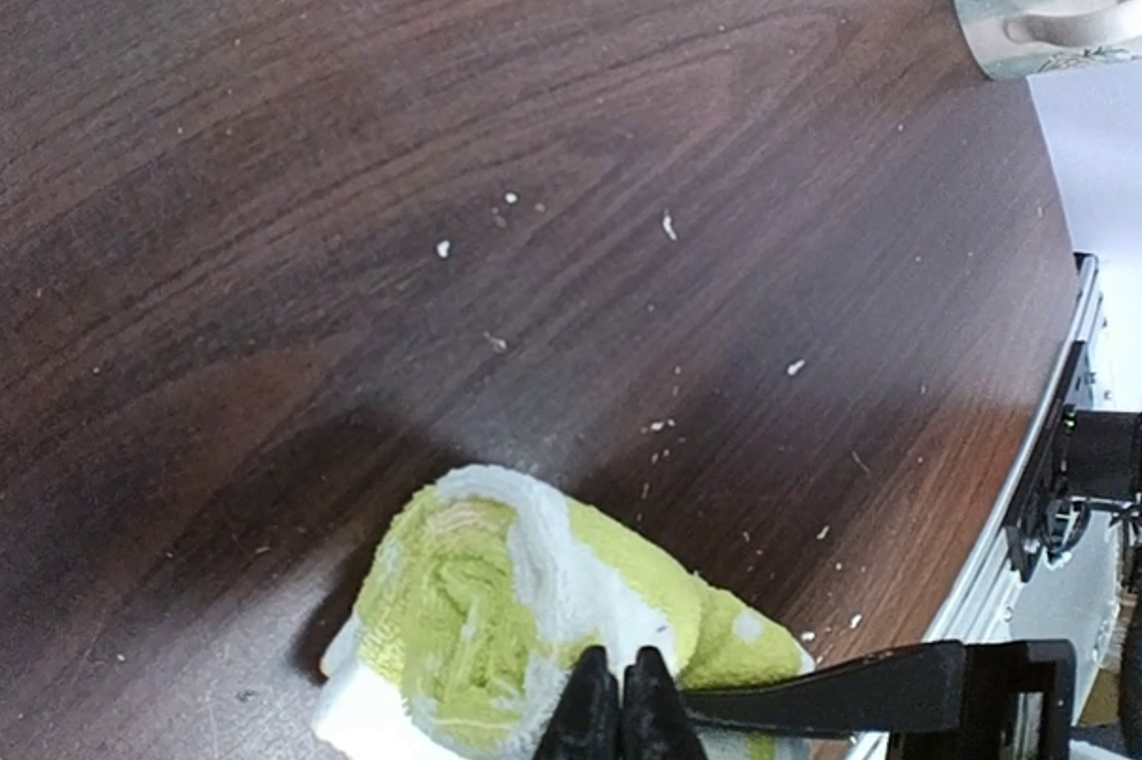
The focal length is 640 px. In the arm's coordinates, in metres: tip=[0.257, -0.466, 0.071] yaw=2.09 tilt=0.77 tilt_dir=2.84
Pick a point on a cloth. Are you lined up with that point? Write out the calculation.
Cloth: pixel (498, 575)
Where the gripper would land if lowered vertically: (473, 579)
Offset right in the image ≈ -0.010 m (as if seen from straight overhead; perspective puts the point's pixel right of the landing spot)
Offset up in the image ≈ 0.013 m
Image right, in the arm's axes = (cos(yaw), sin(yaw)) = (cos(2.09), sin(2.09)) = (-0.496, 0.868)
Image up, in the arm's axes = (-sin(yaw), cos(yaw)) = (-0.868, -0.496)
Move = offset right × image right + offset up × image up = -0.010 × (-0.496, 0.868) + 0.013 × (-0.868, -0.496) = (-0.006, -0.015) m
Goal = tip + move = (0.257, -0.466) + (-0.006, -0.015) = (0.251, -0.481) m
Length of the move = √((-0.006)² + (-0.015)²) = 0.016 m
Lined up (within 0.02 m)? 0.016 < 0.02, so yes
